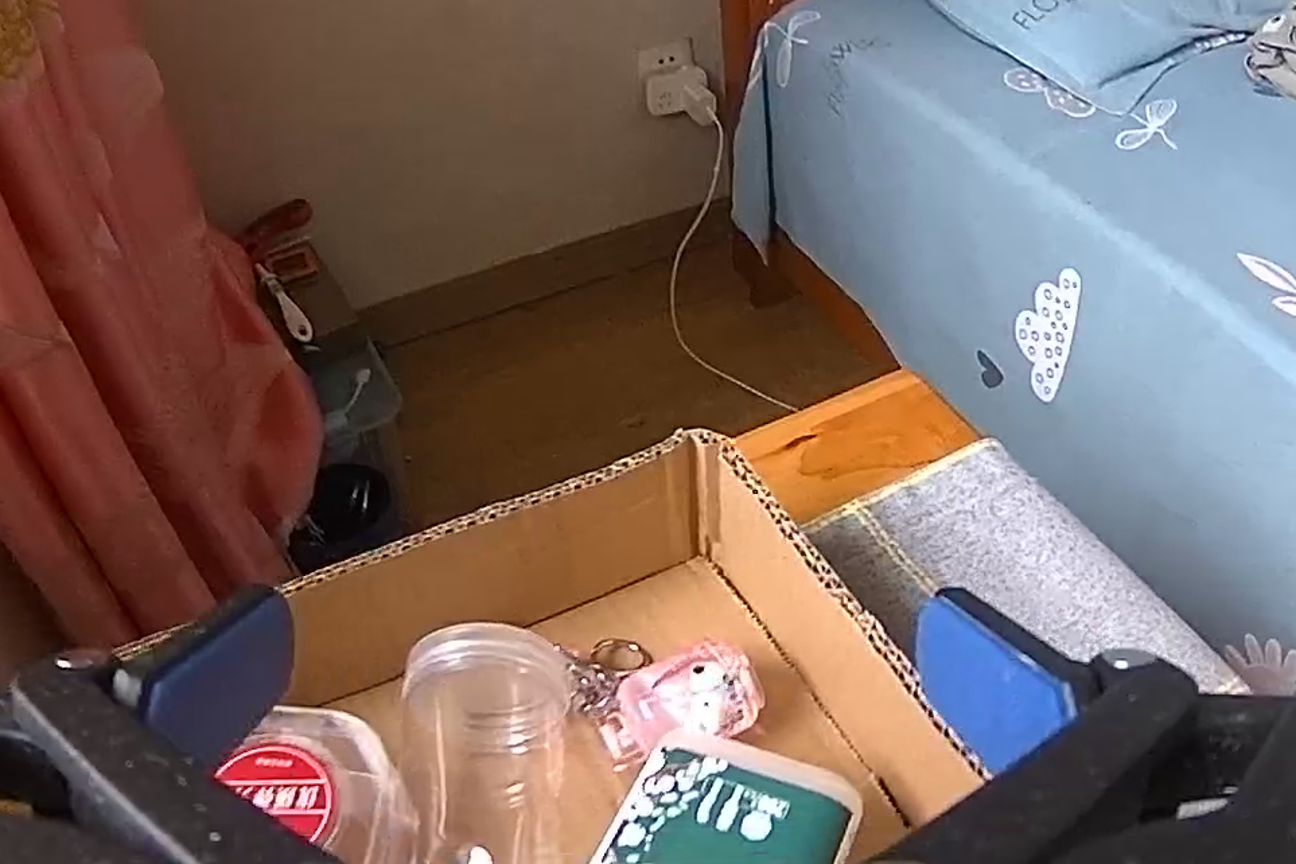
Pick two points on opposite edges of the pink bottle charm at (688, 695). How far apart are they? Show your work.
True size ~ 4.6 cm
Edge pixels: (612, 713), (756, 679)
Size in pixels = sqrt((756 - 612)**2 + (713 - 679)**2) = 148 px
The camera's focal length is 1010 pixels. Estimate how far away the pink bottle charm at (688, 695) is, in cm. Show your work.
Depth = focal length * true size / size in pixels = 1010 * 4.6 / 148 = 31.4 cm
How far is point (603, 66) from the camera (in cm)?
134.2
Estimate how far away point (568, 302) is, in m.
1.459
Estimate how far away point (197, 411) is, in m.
0.794
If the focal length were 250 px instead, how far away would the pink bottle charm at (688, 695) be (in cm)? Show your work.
Depth = focal length * true size / size in pixels = 250 * 4.6 / 148 = 7.8 cm
